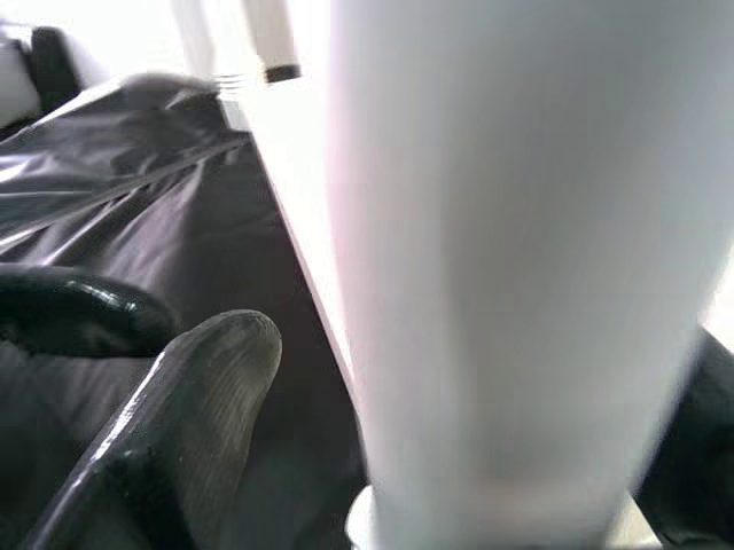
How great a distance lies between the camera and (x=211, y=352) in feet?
0.244

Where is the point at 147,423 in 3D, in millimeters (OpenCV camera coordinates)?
(-28, 20, 60)

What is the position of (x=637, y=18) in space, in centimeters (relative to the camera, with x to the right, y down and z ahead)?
(2.4, -2.2, 4.1)

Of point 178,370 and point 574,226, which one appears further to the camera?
point 178,370

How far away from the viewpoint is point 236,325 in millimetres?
86

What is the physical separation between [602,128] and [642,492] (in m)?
0.052

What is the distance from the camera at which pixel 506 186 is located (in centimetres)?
4.8

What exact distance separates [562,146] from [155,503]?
0.204 ft

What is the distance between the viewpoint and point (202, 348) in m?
0.075

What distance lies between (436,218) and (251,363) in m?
0.044

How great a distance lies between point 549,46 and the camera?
0.140 ft

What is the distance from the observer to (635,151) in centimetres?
4.5

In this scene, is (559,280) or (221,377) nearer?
(559,280)

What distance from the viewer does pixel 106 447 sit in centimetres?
6.1

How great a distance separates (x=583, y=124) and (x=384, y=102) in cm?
3.7

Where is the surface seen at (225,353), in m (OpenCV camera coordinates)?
(-0.023, 0.014, 0.076)

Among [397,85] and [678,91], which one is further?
[397,85]

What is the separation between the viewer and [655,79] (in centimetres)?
4.3

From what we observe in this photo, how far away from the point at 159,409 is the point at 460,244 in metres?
0.044

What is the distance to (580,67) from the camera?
4.2 cm
